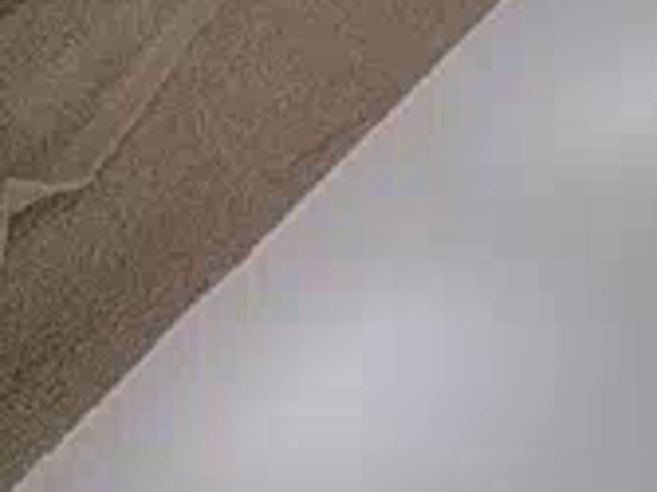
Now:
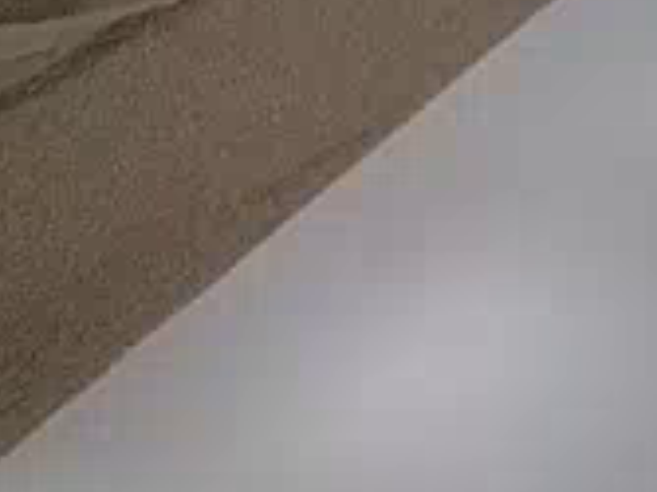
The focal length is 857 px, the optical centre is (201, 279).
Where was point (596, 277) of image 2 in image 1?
[544, 268]
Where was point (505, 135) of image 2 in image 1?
[462, 127]
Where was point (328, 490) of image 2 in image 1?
[308, 486]
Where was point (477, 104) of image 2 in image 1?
[437, 95]
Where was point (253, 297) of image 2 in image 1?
[234, 287]
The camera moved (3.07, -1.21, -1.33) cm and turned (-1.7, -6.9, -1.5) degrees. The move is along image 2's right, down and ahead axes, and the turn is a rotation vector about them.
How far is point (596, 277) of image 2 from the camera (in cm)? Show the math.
In image 1: (544, 268)
Lens distortion: small
Without the rotation = (544, 268) rotated by (1.7, 6.9, 1.5) degrees = (671, 252)
Shift in x = 671 − 596 = 75 px
Pixels from centre = 671 − 201 = 470 px
Depth = (focal length × move right − pixels from centre × move ahead) / shift = (857 × 3.07 − 470 × (-1.33)) / 75 = (2630.99 − (-625.1)) / 75 = 3256.09 / 75 = 43.4 cm
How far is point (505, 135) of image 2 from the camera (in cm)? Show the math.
In image 1: (462, 127)
Lens distortion: small
Without the rotation = (462, 127) rotated by (1.7, 6.9, 1.5) degrees = (586, 102)
Shift in x = 586 − 505 = 81 px
Pixels from centre = 586 − 201 = 385 px
Depth = (focal length × move right − pixels from centre × move ahead) / shift = (857 × 3.07 − 385 × (-1.33)) / 81 = (2630.99 − (-512.05)) / 81 = 3143.04 / 81 = 38.8 cm
